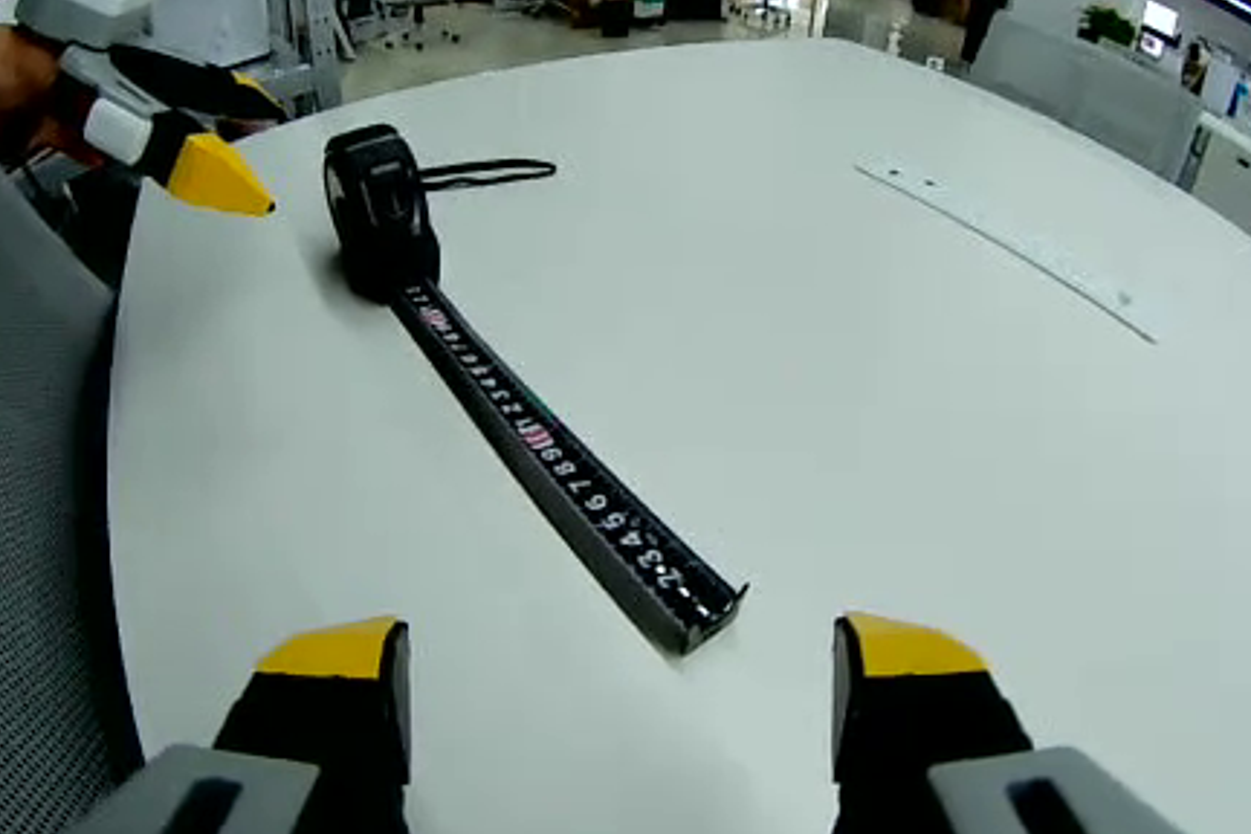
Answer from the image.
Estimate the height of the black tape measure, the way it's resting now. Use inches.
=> 3.0 inches
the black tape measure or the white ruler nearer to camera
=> the black tape measure
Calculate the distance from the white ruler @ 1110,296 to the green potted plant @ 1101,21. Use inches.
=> 132.6 inches
